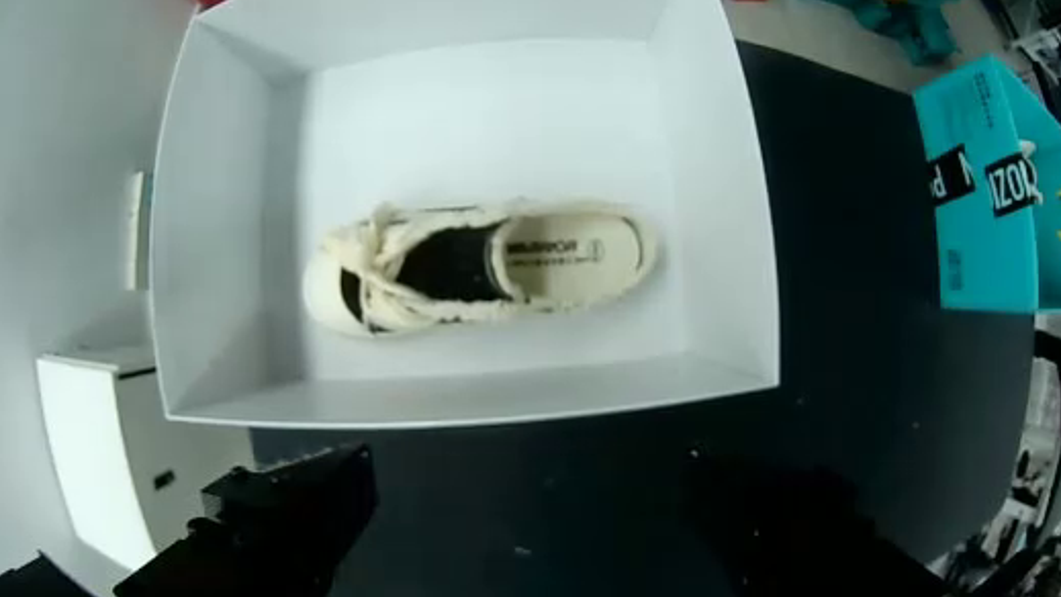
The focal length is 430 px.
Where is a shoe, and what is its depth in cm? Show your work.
Position in the image: (399, 270)
Edges: (477, 206), (481, 323)
Span in pixels = √((481 − 477)² + (323 − 206)²) = 117 px
Physical span ≈ 6.9 cm
Depth = focal length × physical span ÷ span in pixels = 430 × 6.9 ÷ 117 = 25.4 cm
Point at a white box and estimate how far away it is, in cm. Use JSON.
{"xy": [495, 66], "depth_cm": 33.8}
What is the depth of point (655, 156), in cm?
34.2
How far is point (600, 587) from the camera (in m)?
0.346
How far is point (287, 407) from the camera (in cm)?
23.9
